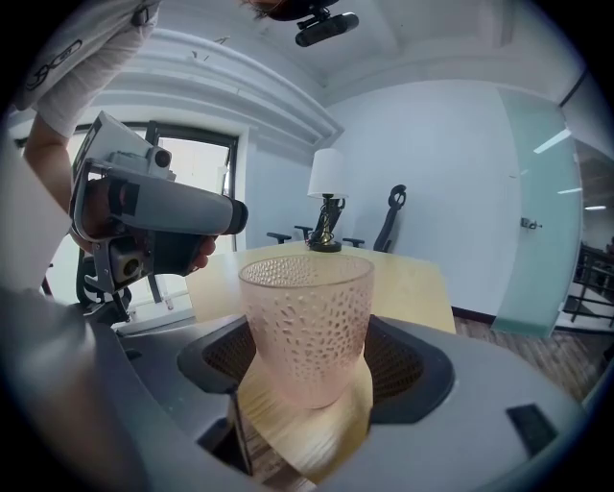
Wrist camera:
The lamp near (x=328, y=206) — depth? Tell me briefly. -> 0.5 m.
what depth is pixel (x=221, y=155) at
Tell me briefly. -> Estimated at 1.3 m.
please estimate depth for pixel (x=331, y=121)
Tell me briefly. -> The camera is 1.3 m from pixel (x=331, y=121).
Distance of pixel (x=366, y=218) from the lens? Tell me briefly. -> Close to 1.5 m.
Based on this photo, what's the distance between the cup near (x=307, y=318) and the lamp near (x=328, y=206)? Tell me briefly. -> ~0.5 m
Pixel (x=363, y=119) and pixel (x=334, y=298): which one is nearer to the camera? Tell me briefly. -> Looks like pixel (x=334, y=298).
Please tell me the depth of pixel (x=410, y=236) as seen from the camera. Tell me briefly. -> 1.2 m from the camera.
